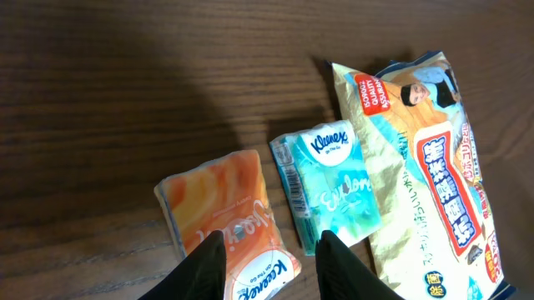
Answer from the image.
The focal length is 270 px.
Homework: in the wrist camera image, how far above or below the gripper axis is the yellow wipes packet @ (435, 248)? A rough figure will do. -> It's 6cm down.
sideways offset the yellow wipes packet @ (435, 248) vs gripper
A rough figure will do. -> That's 11cm to the right.
Would moving the gripper 3cm in its pointing direction leave it still before the yellow wipes packet @ (435, 248)? Answer yes or no. -> Yes.
